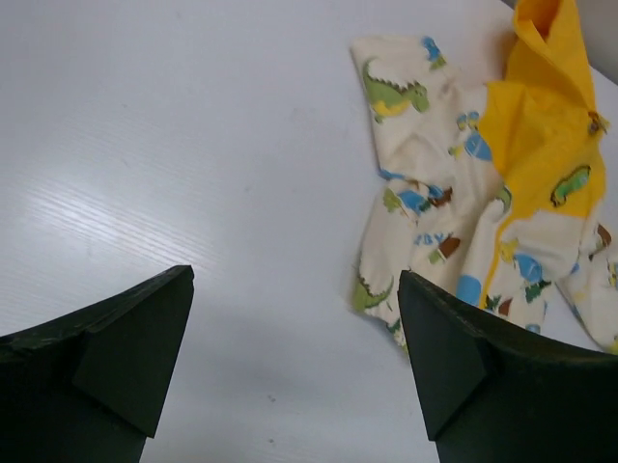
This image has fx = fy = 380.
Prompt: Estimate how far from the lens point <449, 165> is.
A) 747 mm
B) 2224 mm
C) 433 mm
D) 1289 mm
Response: C)

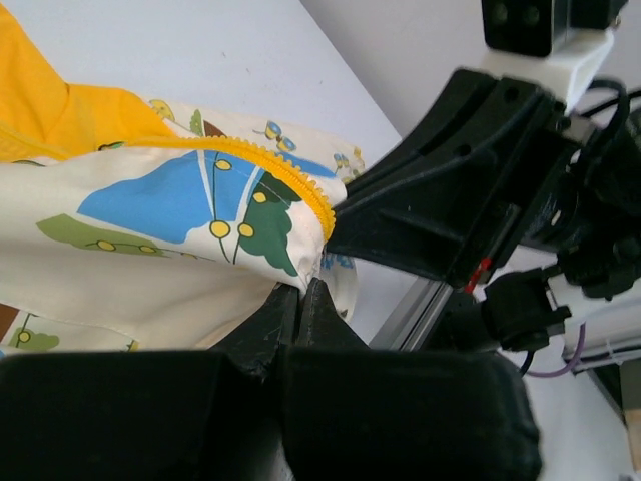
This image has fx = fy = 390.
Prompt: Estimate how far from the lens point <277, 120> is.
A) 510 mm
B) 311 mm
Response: A)

